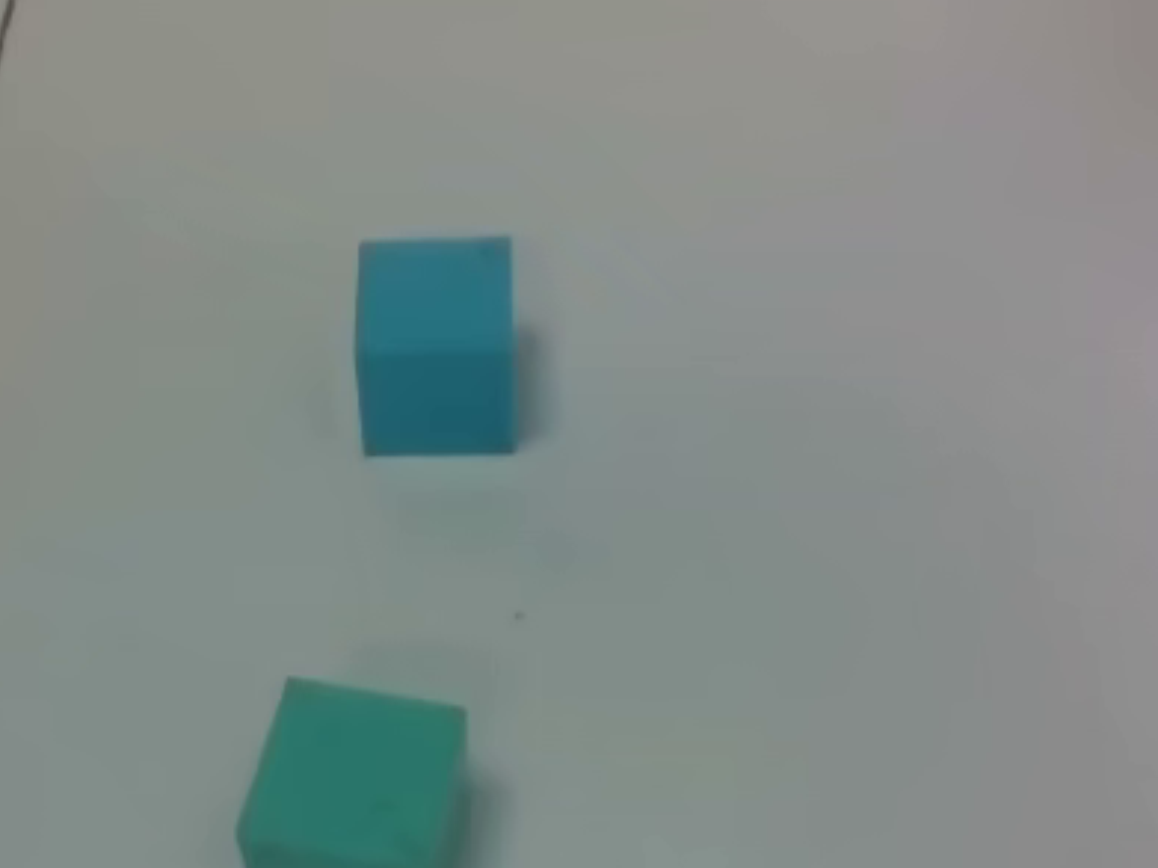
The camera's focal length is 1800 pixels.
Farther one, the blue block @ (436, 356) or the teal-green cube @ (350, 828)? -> the blue block
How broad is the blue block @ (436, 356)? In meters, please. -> 0.039 m
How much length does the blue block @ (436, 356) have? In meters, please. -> 0.055 m
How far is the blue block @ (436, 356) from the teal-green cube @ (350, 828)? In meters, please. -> 0.142 m
